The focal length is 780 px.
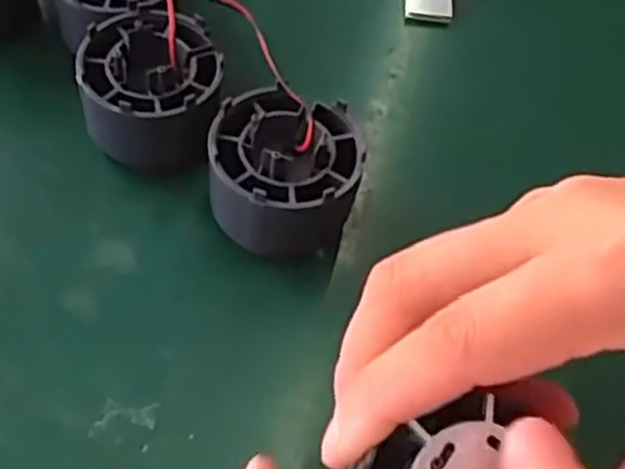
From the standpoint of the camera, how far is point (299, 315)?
10.49 inches

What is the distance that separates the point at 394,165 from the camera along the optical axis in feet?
1.029

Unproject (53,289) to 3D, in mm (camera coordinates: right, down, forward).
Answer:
(-89, 19, 262)

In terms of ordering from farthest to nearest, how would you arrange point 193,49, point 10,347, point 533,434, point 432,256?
point 193,49 > point 10,347 > point 432,256 > point 533,434

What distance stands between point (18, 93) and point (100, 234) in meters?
0.078

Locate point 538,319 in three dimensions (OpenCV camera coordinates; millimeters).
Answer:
(47, 18, 166)

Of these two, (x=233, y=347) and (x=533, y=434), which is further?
(x=233, y=347)

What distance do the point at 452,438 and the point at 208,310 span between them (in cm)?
11.0

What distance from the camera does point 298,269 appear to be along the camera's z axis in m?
0.274

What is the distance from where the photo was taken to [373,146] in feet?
1.035

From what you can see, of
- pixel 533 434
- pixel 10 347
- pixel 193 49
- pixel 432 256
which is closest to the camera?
pixel 533 434

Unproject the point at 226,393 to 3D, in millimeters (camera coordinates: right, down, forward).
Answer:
(-28, 51, 250)

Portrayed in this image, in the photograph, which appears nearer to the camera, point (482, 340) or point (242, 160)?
point (482, 340)

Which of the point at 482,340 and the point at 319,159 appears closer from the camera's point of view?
the point at 482,340

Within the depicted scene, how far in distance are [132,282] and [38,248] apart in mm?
37

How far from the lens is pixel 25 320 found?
254 mm

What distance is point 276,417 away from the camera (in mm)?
249

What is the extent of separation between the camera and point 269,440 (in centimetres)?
24.5

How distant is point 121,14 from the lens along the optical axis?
28.4cm

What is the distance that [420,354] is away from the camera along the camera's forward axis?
0.172 metres

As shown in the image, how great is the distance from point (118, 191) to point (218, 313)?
6.3 cm

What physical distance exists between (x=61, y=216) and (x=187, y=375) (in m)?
0.078
